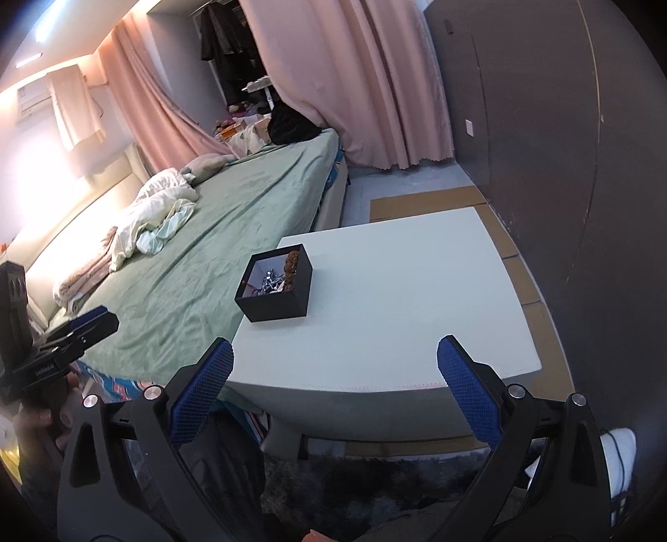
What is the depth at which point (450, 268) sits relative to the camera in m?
0.376

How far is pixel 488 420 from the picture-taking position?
0.199ft

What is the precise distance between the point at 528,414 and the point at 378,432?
453 millimetres

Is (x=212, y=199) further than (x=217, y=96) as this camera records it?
No

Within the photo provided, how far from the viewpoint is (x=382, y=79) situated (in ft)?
4.200

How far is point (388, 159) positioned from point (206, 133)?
1.507 metres

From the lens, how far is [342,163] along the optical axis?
62.35 inches

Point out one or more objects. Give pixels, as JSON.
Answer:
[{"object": "white shoe", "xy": [623, 448]}]

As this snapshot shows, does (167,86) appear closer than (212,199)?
No

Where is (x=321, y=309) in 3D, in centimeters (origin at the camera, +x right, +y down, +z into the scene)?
(-2.1, 6.4, 39.9)

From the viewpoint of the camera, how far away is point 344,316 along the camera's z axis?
0.375 m

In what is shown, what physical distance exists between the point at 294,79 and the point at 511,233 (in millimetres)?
1536

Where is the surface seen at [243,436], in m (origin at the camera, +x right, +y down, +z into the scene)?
(-0.165, 0.306, 0.371)

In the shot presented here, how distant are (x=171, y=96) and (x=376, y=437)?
2.555 m

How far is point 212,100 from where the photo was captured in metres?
2.017

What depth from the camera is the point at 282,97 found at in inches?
54.84

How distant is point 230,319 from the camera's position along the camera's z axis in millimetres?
438

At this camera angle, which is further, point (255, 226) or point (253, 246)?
point (255, 226)
